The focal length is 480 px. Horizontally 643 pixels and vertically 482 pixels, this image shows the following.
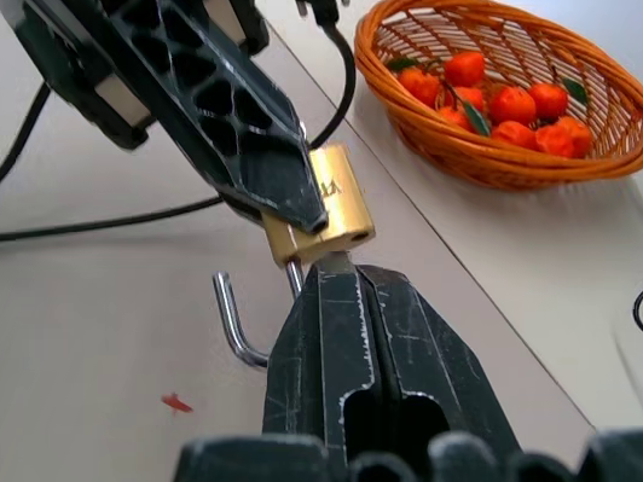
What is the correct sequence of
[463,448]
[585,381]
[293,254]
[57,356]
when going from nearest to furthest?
[463,448] < [293,254] < [57,356] < [585,381]

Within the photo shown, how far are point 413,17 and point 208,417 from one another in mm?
426

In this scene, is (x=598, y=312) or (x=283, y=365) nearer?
(x=283, y=365)

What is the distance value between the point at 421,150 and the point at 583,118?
0.186 metres

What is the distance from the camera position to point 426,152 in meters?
0.408

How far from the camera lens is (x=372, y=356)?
65mm

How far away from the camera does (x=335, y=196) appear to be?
10.3 centimetres

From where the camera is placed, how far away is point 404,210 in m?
0.369

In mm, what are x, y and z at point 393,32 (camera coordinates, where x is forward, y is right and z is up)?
(471, 70, 204)

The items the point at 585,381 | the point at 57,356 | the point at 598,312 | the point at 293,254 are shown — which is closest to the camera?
the point at 293,254

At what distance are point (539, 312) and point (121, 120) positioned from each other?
0.299m

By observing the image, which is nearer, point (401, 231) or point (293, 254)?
point (293, 254)

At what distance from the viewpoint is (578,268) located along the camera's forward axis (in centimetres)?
37.0

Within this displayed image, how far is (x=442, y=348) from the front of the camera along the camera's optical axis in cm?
6.9

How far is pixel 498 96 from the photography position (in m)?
0.439

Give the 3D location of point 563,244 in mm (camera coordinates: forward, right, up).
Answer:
(385, 195, -3)

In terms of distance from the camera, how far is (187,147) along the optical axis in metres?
0.105

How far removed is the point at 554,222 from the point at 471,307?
0.137 metres

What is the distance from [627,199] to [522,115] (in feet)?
0.424

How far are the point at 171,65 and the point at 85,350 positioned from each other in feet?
0.626

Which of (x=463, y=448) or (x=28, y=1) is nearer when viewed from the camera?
(x=463, y=448)

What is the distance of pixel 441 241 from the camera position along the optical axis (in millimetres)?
359

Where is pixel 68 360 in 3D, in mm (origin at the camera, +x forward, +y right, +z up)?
(239, -127, -60)
